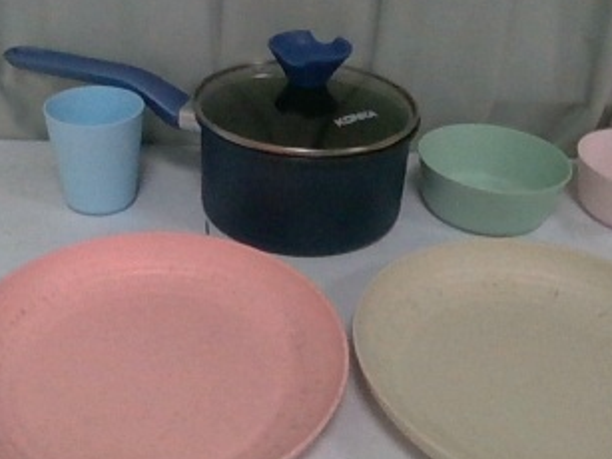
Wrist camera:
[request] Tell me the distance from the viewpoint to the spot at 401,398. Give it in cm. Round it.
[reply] 45 cm
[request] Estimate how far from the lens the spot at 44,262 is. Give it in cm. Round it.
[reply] 51 cm
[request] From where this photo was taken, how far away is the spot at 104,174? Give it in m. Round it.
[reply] 0.59 m
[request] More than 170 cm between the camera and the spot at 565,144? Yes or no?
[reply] no
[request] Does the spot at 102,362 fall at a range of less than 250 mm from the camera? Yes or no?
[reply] no
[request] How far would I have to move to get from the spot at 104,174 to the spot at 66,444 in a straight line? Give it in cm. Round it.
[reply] 24 cm
